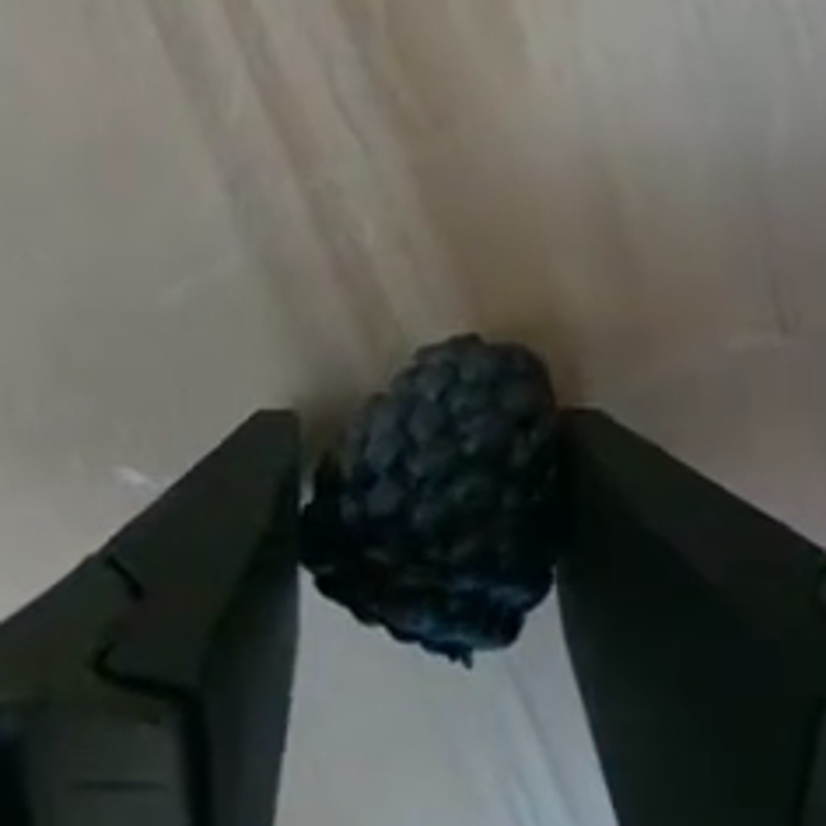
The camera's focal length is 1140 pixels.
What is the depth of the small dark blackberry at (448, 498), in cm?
10.1
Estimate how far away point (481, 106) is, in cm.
10.5
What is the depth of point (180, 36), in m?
0.10
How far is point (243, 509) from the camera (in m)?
0.08
